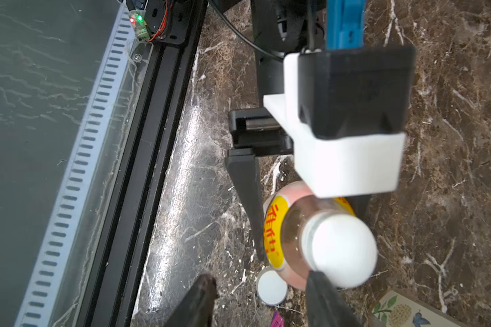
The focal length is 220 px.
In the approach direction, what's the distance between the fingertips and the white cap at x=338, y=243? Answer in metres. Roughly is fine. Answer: Something like 0.01 metres.
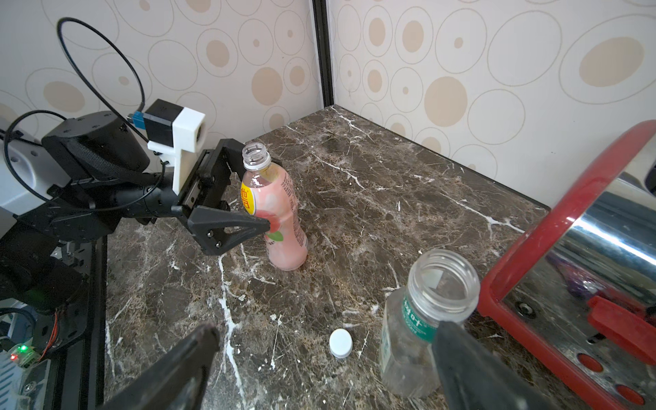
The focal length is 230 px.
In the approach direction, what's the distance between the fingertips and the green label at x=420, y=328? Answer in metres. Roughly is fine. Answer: Something like 0.04 metres.
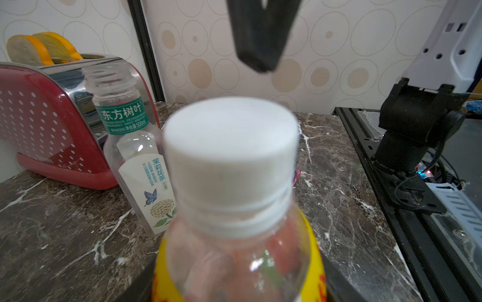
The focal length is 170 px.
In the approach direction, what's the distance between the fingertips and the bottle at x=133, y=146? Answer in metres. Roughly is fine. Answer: Something like 0.09 metres.
